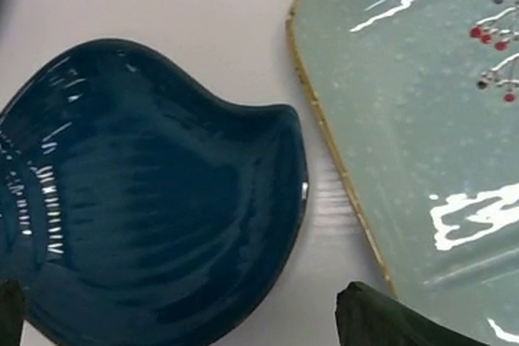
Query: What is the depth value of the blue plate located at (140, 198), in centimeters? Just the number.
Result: 28.5
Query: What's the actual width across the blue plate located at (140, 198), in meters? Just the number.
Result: 0.157
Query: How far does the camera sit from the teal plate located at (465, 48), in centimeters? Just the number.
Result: 25.2
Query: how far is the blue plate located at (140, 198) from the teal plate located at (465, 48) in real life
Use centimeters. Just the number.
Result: 16.6
